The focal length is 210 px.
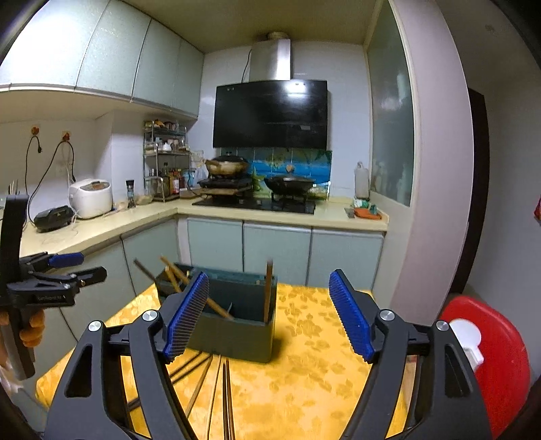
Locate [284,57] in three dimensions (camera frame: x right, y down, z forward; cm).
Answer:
(12.0, -124.5, 120.8)

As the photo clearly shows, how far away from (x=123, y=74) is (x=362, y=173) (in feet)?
5.437

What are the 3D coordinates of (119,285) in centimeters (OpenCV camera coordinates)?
(-69.8, 29.7, 76.2)

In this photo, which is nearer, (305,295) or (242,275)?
(242,275)

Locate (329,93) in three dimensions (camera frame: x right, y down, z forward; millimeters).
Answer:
(462, -965, 1309)

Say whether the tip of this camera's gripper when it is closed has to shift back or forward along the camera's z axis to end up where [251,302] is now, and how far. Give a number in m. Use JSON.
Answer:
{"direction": "forward", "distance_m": 0.209}

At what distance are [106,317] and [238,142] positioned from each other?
4.515 ft

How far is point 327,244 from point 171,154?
1290 mm

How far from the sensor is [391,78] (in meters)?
0.770

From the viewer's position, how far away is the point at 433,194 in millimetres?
600

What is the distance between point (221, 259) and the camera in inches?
47.18

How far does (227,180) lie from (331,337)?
1.072 m

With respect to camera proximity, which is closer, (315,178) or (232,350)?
(232,350)

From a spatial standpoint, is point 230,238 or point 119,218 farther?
point 230,238

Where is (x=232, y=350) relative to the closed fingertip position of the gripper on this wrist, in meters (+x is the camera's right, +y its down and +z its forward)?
(-0.067, 0.197, 0.196)

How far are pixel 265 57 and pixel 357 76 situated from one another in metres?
0.728

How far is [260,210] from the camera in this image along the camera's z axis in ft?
3.679

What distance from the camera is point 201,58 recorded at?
4.560ft

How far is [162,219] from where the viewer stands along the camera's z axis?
1074 mm

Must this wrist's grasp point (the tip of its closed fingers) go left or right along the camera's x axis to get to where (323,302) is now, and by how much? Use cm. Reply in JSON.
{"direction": "right", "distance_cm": 14.7}

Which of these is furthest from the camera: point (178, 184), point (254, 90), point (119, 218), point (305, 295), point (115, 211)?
point (178, 184)

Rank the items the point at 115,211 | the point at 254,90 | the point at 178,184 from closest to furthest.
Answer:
1. the point at 115,211
2. the point at 254,90
3. the point at 178,184

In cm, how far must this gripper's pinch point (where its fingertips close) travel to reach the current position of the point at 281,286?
50.4

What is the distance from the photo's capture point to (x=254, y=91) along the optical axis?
1.303m

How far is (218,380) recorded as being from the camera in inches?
11.01

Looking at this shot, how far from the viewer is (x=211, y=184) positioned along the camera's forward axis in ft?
4.090

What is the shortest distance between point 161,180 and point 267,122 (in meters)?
0.836
